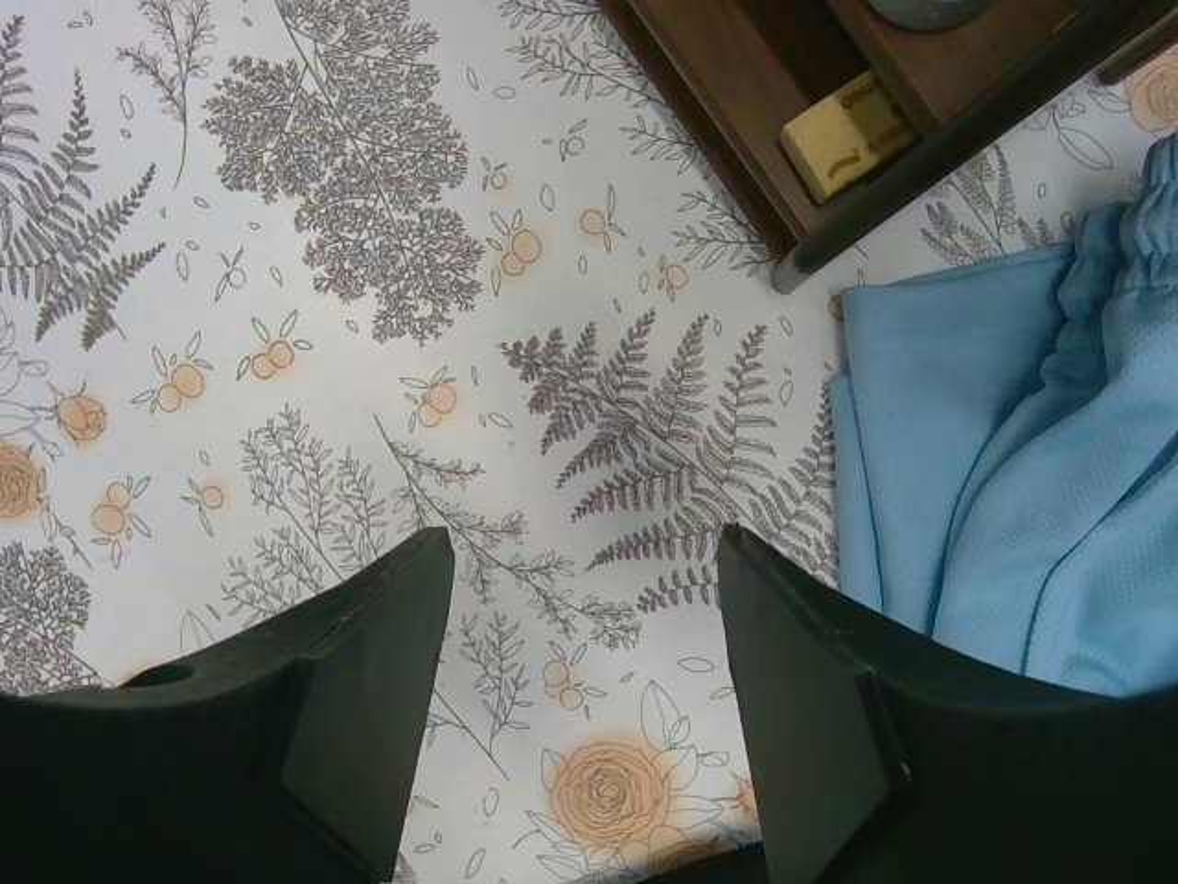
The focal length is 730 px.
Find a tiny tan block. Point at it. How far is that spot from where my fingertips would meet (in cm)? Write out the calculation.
Where the fingertips would meet: at (582, 543), depth ≈ 14.9 cm
Tiny tan block: at (856, 127), depth ≈ 18.1 cm
Ahead = object depth - fingertip depth = 18.1 - 14.9 = 3.2 cm
Right of the fingertips ≈ 6.9 cm
Down from the fingertips ≈ -10.0 cm
Distance = sqrt(ahead^2 + right^2 + down^2) = sqrt(3.2^2 + 6.9^2 + (-10.0)^2) = 12.6 cm
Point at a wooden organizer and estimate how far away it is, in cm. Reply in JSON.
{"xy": [739, 65], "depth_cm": 19.5}
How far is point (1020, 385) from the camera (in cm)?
23.0
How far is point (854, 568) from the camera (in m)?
0.238
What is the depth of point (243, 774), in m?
0.062
